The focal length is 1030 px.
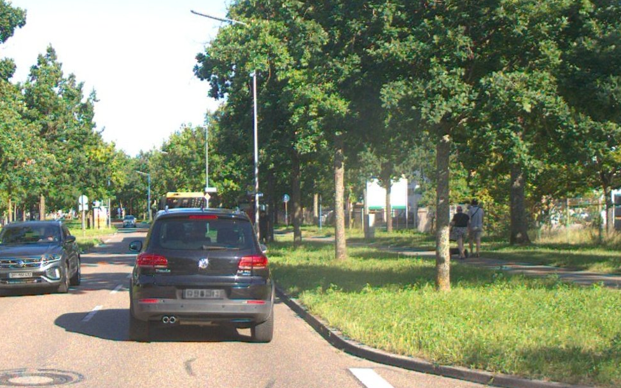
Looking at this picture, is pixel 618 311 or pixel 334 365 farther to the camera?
pixel 618 311

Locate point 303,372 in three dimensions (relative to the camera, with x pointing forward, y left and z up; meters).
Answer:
(10.47, 0.07, -1.73)

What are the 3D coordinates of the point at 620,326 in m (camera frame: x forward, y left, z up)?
(12.54, -3.66, -1.51)

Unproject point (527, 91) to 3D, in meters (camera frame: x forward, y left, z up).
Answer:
(15.21, -3.11, 1.41)

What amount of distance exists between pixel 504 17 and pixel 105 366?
856 centimetres

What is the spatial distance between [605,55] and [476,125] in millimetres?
2262

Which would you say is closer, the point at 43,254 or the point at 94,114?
the point at 43,254

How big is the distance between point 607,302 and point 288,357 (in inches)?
232

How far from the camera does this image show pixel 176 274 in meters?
12.1

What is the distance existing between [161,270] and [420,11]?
740 cm

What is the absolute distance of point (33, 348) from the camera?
1215 centimetres

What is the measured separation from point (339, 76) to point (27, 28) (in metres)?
10.9

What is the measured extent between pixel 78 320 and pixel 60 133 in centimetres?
4353

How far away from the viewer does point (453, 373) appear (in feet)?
34.7

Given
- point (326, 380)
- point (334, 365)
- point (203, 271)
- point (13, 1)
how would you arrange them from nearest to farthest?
point (326, 380) → point (334, 365) → point (203, 271) → point (13, 1)

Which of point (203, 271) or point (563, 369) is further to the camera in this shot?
point (203, 271)

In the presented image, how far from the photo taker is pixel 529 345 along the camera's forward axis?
11.4 m

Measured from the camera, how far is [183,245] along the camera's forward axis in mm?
12030

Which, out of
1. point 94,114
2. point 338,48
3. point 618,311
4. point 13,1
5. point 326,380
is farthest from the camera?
point 94,114

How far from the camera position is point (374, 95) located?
18.9 m

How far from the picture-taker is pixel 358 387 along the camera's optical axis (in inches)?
381

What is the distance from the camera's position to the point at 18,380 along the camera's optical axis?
9.70 metres

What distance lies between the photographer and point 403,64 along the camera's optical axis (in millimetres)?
16611
